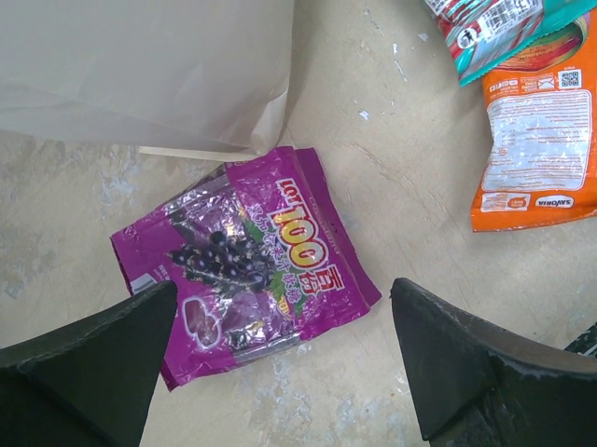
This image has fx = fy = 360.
The estimated depth of the surface at x=289, y=167 from the camera is 249 millimeters.
From the viewpoint of this photo, the surface at x=150, y=107 is 192 millimeters away.
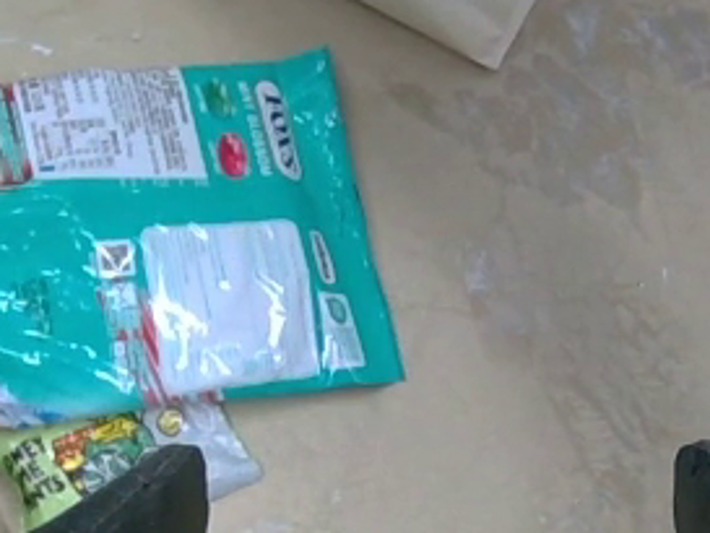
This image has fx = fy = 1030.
The estimated depth of the surface at x=237, y=50 from the camera is 435 millimeters.
From the viewpoint of this photo, the surface at x=550, y=19 is 467 millimeters away.
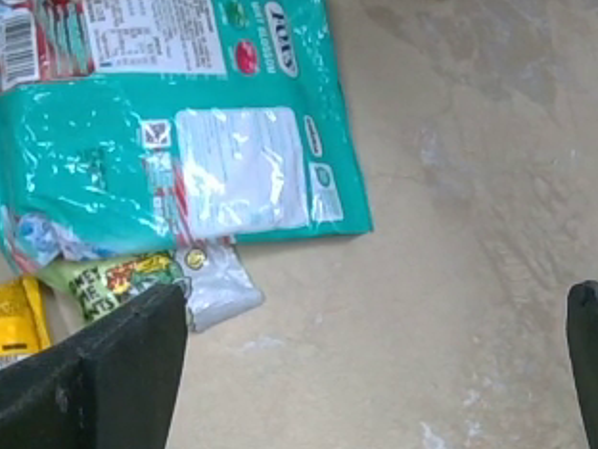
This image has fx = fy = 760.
The estimated depth of the surface at x=265, y=102 from the camera is 368 millimeters.
From the viewpoint of this photo, the surface at x=43, y=141 is 331 millimeters away.
